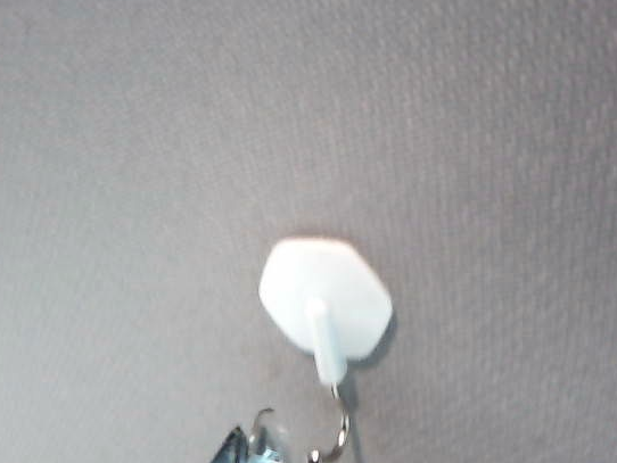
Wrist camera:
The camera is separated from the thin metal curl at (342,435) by 13 centimeters.
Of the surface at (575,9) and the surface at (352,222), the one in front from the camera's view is the surface at (575,9).
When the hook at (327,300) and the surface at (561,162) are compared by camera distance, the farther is the hook at (327,300).
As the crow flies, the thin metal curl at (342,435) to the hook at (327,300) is 4 centimeters.
